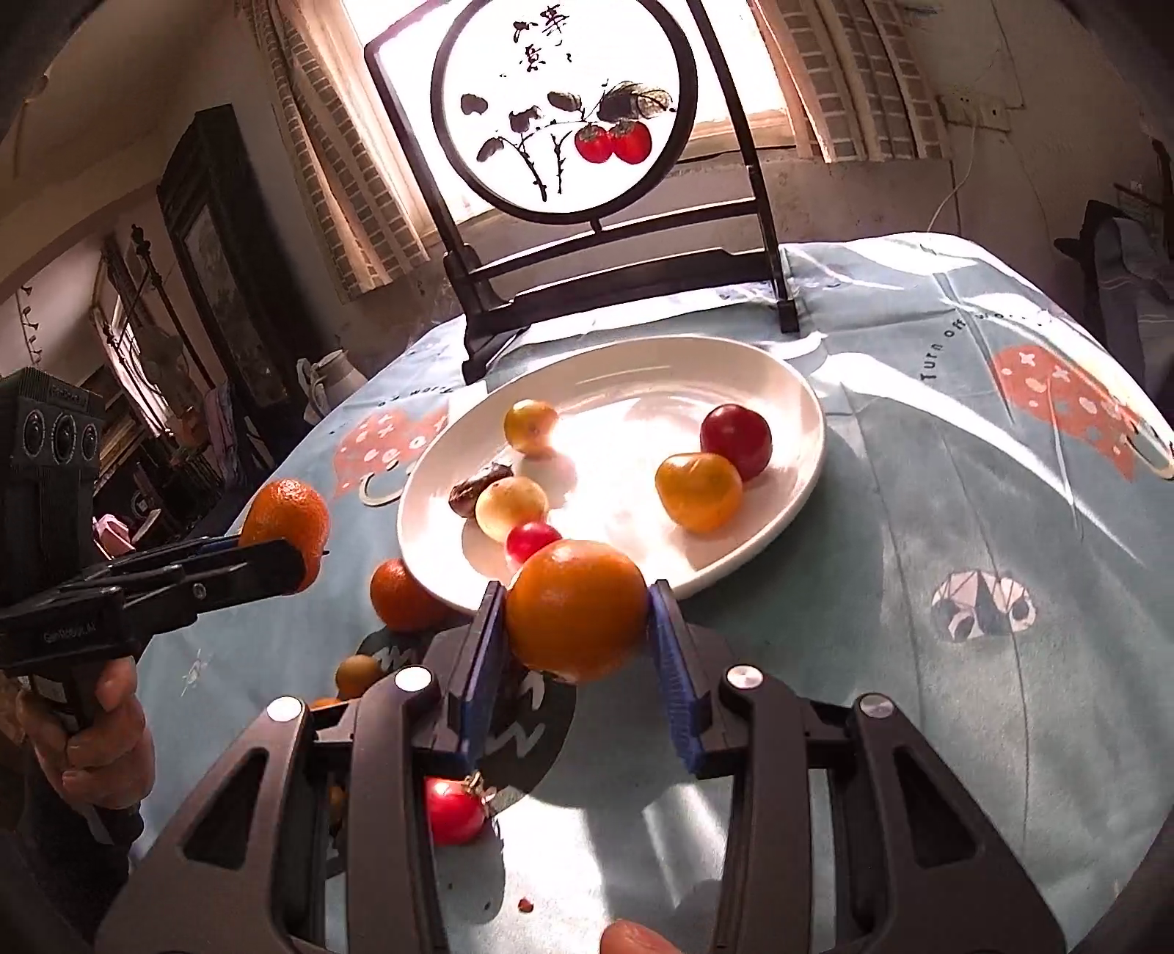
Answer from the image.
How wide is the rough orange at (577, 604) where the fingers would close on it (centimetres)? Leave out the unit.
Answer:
3.5
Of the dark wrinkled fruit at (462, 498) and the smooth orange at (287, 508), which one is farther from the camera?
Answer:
dark wrinkled fruit
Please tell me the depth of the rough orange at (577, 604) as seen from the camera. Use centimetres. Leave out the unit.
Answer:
10.3
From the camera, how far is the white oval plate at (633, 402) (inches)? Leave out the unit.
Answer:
13.0
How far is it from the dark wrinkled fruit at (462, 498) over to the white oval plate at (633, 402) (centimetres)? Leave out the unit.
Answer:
14.7
